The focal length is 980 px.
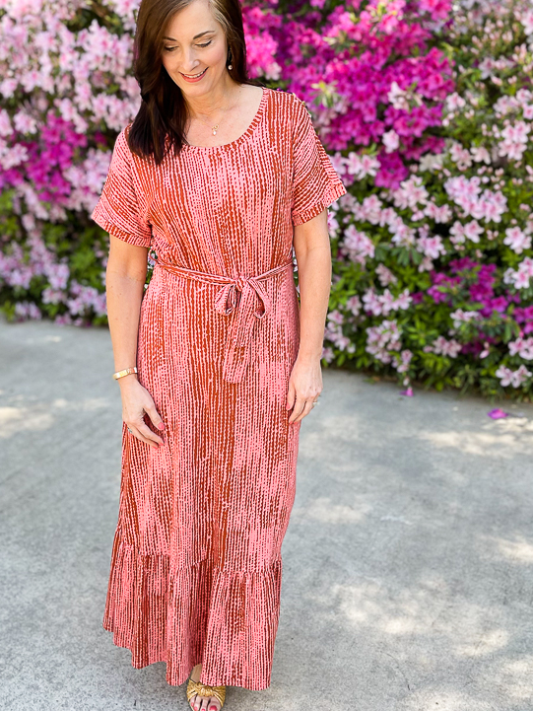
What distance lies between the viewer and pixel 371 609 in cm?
281

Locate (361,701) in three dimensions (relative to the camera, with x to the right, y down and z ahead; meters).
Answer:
(0.23, 0.84, 2.44)

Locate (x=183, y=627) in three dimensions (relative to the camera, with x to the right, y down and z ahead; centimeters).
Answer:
(-20, 64, 234)

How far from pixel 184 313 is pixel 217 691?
3.07 ft

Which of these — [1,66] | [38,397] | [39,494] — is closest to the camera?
[39,494]

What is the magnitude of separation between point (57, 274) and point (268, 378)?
3.26 meters

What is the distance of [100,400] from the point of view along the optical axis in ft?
13.9

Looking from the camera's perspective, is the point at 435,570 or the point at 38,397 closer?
the point at 435,570

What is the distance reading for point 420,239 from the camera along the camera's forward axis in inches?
171

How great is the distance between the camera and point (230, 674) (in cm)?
235

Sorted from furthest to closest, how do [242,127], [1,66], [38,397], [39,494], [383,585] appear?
[1,66], [38,397], [39,494], [383,585], [242,127]

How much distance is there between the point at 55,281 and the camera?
17.2 ft

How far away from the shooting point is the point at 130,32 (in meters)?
4.96

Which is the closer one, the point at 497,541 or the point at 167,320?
the point at 167,320

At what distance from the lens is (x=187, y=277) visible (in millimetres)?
2164

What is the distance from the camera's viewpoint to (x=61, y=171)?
5170 millimetres

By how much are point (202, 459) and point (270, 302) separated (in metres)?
0.39

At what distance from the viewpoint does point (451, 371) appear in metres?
4.45

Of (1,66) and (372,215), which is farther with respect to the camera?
(1,66)

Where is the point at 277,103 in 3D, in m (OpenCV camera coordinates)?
(0.02, -0.54, 2.09)

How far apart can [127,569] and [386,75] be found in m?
2.74

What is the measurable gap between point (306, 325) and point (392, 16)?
2605 mm

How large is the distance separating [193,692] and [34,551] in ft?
2.88
